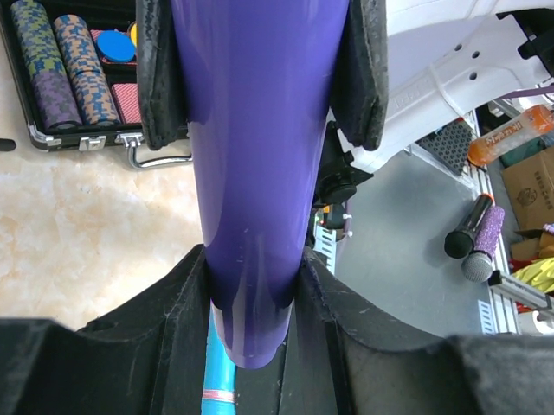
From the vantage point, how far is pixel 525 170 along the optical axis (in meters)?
2.752

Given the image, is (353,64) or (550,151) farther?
(550,151)

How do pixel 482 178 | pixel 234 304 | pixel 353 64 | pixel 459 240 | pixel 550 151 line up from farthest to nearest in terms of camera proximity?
pixel 550 151 → pixel 482 178 → pixel 459 240 → pixel 234 304 → pixel 353 64

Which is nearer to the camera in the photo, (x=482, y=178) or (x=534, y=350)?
(x=534, y=350)

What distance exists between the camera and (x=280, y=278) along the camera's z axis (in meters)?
0.116

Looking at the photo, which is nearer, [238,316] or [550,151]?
[238,316]

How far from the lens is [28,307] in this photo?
0.339m

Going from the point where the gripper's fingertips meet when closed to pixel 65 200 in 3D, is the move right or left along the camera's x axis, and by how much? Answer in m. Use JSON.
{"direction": "left", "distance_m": 0.225}

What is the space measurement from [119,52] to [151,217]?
23.6 centimetres

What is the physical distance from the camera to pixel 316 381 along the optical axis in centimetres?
9.4

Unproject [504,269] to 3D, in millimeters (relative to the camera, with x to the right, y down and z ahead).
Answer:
(490, 134, 841)

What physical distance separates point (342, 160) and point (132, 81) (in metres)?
0.302

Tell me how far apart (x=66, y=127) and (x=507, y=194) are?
3081 millimetres

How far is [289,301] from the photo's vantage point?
132 mm

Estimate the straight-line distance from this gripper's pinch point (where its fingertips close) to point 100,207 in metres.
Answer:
0.331

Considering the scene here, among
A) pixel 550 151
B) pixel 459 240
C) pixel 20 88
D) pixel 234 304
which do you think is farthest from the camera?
pixel 550 151

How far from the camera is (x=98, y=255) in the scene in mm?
394

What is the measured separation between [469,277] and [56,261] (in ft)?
2.246

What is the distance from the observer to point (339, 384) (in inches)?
2.71

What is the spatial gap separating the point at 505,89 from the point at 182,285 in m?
0.374

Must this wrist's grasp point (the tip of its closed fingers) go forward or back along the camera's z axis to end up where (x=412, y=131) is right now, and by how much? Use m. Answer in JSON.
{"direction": "forward", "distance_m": 0.268}

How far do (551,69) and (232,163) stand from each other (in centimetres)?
36.1

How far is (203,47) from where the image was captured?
6.8 cm

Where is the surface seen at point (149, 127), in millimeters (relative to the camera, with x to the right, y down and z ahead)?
(-25, -16, 72)

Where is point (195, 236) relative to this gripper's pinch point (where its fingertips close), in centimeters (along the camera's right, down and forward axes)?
(-9.4, 1.7, 31.9)

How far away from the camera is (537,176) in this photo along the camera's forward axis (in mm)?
2663

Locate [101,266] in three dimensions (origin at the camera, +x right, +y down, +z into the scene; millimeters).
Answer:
(-190, 64, 391)
